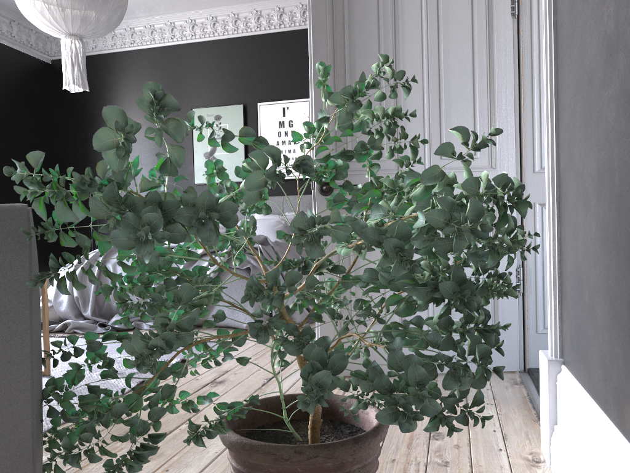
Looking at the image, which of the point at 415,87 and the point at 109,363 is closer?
the point at 109,363

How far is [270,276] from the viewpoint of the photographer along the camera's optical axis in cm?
80

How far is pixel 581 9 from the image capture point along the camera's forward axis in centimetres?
137

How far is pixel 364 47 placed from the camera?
9.35 ft

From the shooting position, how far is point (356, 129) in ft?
3.80

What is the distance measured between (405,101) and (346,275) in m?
1.96

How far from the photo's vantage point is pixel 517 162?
2.88 metres

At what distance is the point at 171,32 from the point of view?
7.71 metres

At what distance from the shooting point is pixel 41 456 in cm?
93

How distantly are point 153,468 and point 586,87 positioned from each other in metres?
1.69

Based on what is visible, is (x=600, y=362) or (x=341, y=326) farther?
(x=341, y=326)

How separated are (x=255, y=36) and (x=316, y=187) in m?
5.35

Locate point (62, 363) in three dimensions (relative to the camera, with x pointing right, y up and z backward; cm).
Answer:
(-154, -71, -334)

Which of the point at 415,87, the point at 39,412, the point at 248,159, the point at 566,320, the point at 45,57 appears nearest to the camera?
the point at 39,412

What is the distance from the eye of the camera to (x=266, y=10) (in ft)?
24.1

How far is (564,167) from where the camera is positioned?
1.61 meters

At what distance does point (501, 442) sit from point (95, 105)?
7.84 metres

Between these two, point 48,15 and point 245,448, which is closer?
point 245,448

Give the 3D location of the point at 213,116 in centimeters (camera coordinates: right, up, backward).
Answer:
(-142, 183, -759)

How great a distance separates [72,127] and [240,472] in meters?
8.23

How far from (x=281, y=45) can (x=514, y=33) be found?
501 cm

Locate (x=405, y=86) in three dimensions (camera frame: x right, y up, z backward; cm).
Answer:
(17, 31, -105)

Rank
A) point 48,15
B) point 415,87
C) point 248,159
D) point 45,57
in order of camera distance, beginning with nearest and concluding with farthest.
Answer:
1. point 248,159
2. point 415,87
3. point 48,15
4. point 45,57
